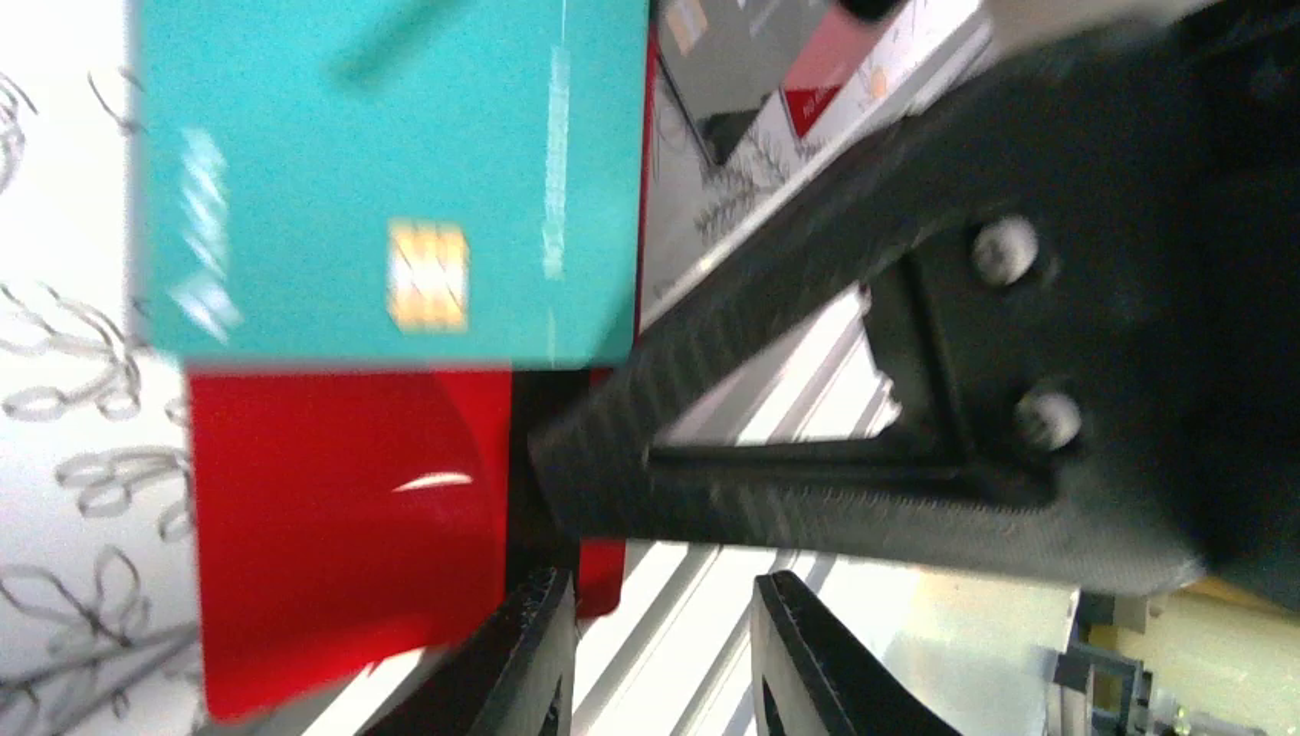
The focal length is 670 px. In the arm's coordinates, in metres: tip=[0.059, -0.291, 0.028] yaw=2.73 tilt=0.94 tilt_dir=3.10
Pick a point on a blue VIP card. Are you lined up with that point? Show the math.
Blue VIP card: at (394, 138)
Where the gripper would land if lowered straight down: (555, 563)
Offset right in the image ≈ -0.027 m
Offset up in the image ≈ 0.062 m
Image right, in the arm's axes = (cos(yaw), sin(yaw)) = (cos(2.73), sin(2.73)) = (-0.916, 0.400)
Image up, in the arm's axes = (-sin(yaw), cos(yaw)) = (-0.400, -0.916)
Move = offset right × image right + offset up × image up = -0.027 × (-0.916, 0.400) + 0.062 × (-0.400, -0.916) = (0.000, -0.068) m
Goal = tip + move = (0.059, -0.291) + (0.000, -0.068) = (0.059, -0.359) m
Distance to move = √(0.000² + (-0.068)²) = 0.068 m
Lined up (within 0.02 m)? 0.068 ≥ 0.02, so no
